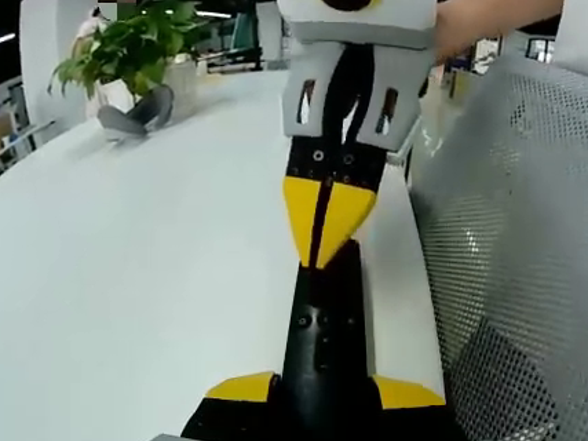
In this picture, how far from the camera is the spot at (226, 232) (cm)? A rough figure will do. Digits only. 22
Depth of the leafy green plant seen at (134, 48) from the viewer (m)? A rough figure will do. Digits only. 0.45
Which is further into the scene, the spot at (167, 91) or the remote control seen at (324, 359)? spot at (167, 91)
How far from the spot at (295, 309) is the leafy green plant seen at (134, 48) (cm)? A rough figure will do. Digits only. 60
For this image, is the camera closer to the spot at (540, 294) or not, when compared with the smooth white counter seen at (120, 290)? yes
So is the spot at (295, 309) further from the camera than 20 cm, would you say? no
